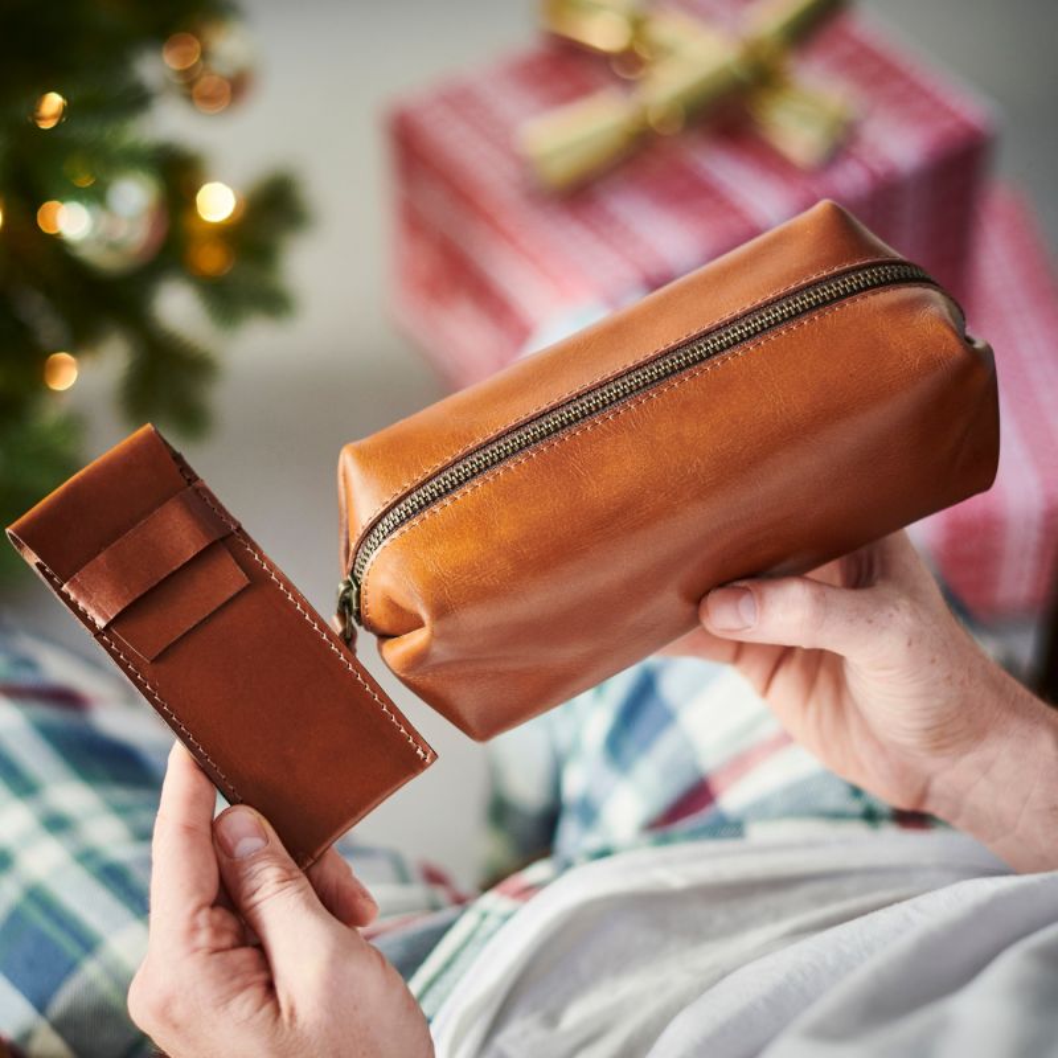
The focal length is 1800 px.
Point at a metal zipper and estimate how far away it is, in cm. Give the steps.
Pixel: (614, 398)
Edge pixels: (339, 589), (899, 261)
Size in the image = √((899 − 339)² + (589 − 261)²) = 649 px
Physical size ≈ 21.1 cm
Depth = focal length × physical size / size in the image = 1800 × 21.1 / 649 = 58.5 cm
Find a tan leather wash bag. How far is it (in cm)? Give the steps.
Pixel: (661, 467)
Edge pixels: (344, 620), (958, 319)
Size in the image = √((958 − 344)² + (620 − 319)²) = 684 px
Physical size ≈ 22.2 cm
Depth = focal length × physical size / size in the image = 1800 × 22.2 / 684 = 58.4 cm
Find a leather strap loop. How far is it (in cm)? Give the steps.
Pixel: (146, 556)
Edge pixels: (80, 605), (209, 507)
Size in the image = √((209 − 80)² + (605 − 507)²) = 162 px
Physical size ≈ 5.2 cm
Depth = focal length × physical size / size in the image = 1800 × 5.2 / 162 = 57.8 cm
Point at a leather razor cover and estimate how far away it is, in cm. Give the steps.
Pixel: (222, 644)
Edge pixels: (72, 478), (369, 807)
Size in the image = √((369 − 72)² + (807 − 478)²) = 443 px
Physical size ≈ 14.3 cm
Depth = focal length × physical size / size in the image = 1800 × 14.3 / 443 = 58.1 cm
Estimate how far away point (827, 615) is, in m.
0.598
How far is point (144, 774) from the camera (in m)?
0.732
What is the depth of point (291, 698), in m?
0.583
